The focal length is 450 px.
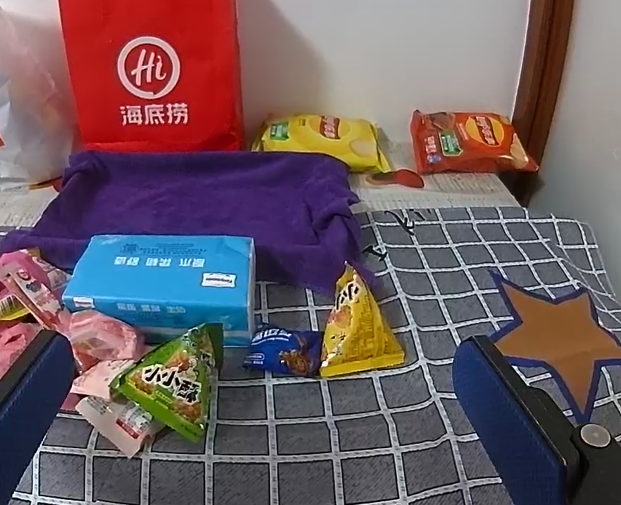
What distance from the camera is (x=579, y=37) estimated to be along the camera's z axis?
528 millimetres

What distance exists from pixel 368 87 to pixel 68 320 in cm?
54.1

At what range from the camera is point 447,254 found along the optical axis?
474mm

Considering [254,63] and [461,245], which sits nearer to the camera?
[461,245]

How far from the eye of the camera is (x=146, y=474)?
261 mm

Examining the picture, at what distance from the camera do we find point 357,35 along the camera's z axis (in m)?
0.60

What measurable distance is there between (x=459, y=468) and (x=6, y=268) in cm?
37.6

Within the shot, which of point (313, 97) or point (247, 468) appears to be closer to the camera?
point (247, 468)

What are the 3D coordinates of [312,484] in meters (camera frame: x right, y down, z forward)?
(0.005, 0.156, 0.273)

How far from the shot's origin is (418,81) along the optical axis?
25.91 inches

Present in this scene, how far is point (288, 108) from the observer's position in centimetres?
67.0

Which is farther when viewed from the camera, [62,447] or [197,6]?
[197,6]

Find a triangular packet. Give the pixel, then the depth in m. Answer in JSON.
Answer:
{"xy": [355, 328], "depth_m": 0.348}

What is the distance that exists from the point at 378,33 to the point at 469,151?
22.1 cm

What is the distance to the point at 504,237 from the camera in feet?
1.66

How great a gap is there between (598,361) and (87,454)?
424 millimetres

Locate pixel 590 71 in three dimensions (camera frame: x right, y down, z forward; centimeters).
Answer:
(41.5, -24.7, 52.3)

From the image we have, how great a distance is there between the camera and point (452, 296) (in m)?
0.42
